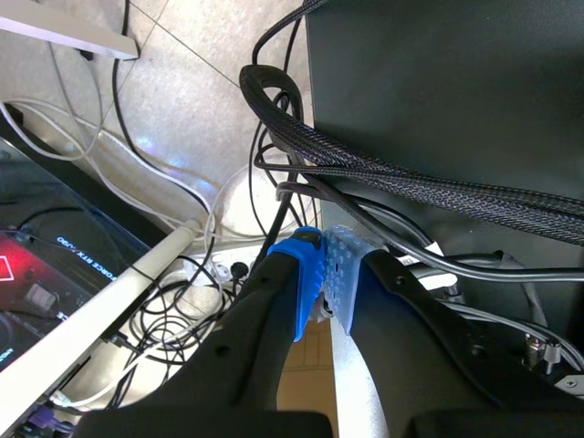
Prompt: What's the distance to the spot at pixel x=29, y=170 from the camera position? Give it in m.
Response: 0.829 metres.

